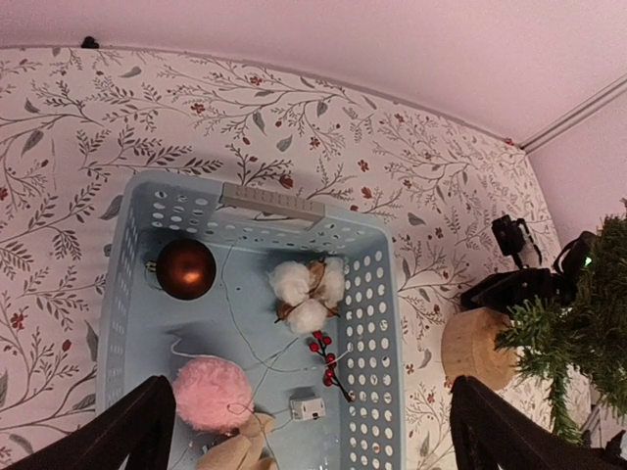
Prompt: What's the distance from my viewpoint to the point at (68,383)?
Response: Estimated at 191 mm.

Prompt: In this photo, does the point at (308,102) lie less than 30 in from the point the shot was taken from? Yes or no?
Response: Yes.

